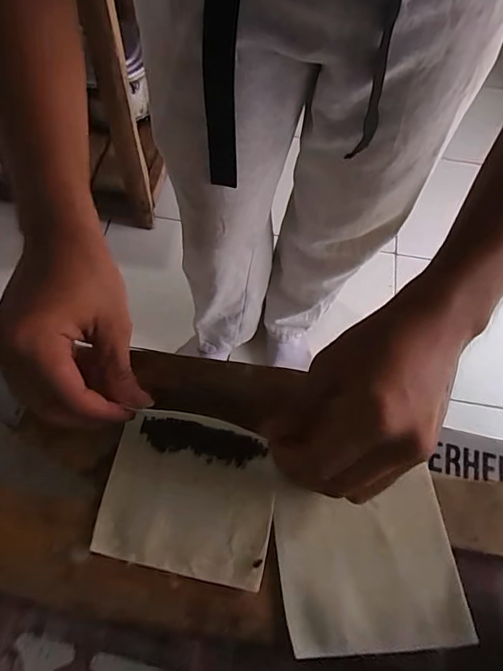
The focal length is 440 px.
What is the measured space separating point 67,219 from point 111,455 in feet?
0.500

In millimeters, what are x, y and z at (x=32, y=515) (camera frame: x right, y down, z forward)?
(-132, 109, 264)

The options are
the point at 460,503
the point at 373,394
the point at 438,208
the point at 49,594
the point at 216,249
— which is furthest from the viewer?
the point at 438,208

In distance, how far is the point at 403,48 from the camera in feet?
1.362

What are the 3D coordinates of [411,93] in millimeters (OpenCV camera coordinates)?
(167, -252, 455)

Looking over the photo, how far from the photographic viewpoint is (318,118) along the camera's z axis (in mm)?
520

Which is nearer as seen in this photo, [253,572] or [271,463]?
[253,572]

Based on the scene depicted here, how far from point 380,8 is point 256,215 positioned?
279 millimetres

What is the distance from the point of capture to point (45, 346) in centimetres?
23.4

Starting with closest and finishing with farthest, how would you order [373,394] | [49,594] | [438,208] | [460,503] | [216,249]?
[373,394], [49,594], [460,503], [216,249], [438,208]

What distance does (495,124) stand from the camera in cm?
97.1

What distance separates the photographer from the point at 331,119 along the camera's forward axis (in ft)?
1.677

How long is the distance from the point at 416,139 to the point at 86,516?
1.667 ft

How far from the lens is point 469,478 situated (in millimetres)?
284

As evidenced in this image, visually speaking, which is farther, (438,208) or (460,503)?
(438,208)

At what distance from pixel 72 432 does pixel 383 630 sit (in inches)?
8.66

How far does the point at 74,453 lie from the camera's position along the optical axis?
0.284 metres

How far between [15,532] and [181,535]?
0.322ft

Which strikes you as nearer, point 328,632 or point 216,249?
point 328,632

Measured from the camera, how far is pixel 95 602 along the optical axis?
244mm

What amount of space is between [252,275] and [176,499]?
562 mm

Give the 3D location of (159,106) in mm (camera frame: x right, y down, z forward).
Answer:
(-102, -253, 482)

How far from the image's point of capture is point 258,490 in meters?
0.272
